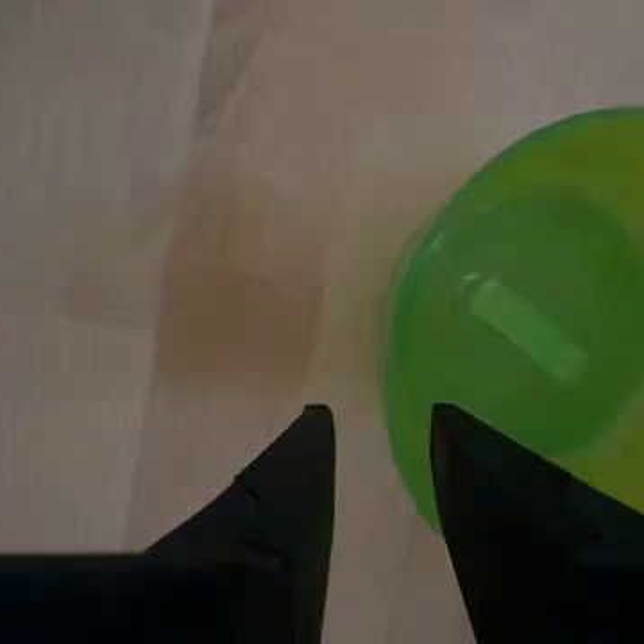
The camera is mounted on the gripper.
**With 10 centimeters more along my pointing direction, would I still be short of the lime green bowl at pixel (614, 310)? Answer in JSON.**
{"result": false}

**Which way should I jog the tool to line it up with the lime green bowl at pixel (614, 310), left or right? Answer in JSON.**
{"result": "right"}

